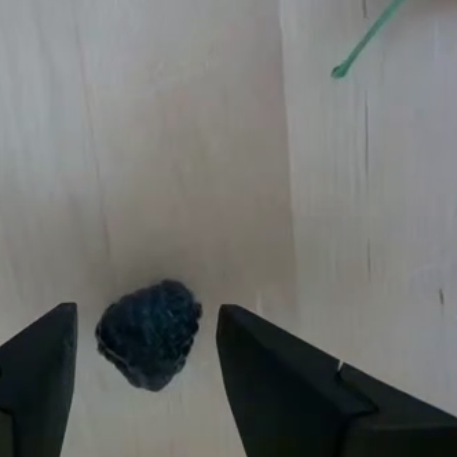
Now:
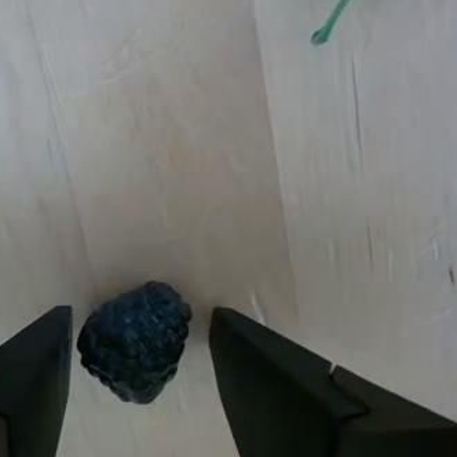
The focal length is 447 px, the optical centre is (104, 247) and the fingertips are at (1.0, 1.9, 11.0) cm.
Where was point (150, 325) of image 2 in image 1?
[165, 318]
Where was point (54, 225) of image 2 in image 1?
[81, 219]
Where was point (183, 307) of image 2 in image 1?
[195, 306]
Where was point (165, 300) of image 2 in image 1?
[180, 297]
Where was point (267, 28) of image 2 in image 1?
[293, 59]
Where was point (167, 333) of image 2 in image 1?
[180, 327]
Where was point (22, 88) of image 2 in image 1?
[63, 92]
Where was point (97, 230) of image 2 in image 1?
[120, 227]
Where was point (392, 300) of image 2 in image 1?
[387, 312]
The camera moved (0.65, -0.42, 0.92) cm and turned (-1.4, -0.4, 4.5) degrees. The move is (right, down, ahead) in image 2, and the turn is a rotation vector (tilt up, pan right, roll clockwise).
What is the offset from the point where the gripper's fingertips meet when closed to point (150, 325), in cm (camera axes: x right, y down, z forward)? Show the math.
Match in image 1: (165, 318)
Lens distortion: small
With the camera's turn undone = (165, 318) rotated by (1.4, 0.4, -4.5) degrees = (173, 302)
Shift in x = 173 - 150 = 23 px
Pixels from centre = 173 - 104 = 69 px
Depth = (focal length · move right - pixels from centre · move ahead) / shift = (447 · 0.65 - 69 · 0.92) / 23 = (290.55 - 63.48) / 23 = 227.07 / 23 = 9.9 cm
Right of the camera = (x - centre x) · depth / focal length = (150 - 104) · 9.9 / 447 = 1.0 cm
Down from the camera = (y - centre y) · depth / focal length = (325 - 247) · 9.9 / 447 = 1.7 cm
Offset = (right, down, depth) - fingertips = (1.0, 1.7, 9.9) - (1.0, 1.9, 11.0) = (0.0, -0.2, -1.1) cm
Between the fingers? yes
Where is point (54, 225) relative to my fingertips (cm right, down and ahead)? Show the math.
Match in image 1: (81, 219)
Lens distortion: small
With the camera's turn undone = (81, 219) rotated by (1.4, 0.4, -4.5) degrees = (82, 210)
Shift in x = 82 - 54 = 28 px
Pixels from centre = 82 - 104 = -22 px
Depth = (focal length · move right - pixels from centre · move ahead) / shift = (447 · 0.65 - (-22) · 0.92) / 28 = (290.55 - (-20.24)) / 28 = 310.79 / 28 = 11.1 cm
Right of the camera = (x - centre x) · depth / focal length = (54 - 104) · 11.1 / 447 = -1.2 cm
Down from the camera = (y - centre y) · depth / focal length = (225 - 247) · 11.1 / 447 = -0.5 cm
Offset = (right, down, depth) - fingertips = (-1.2, -0.5, 11.1) - (1.0, 1.9, 11.0) = (-2.2, -2.4, 0.1) cm
Between the fingers? no
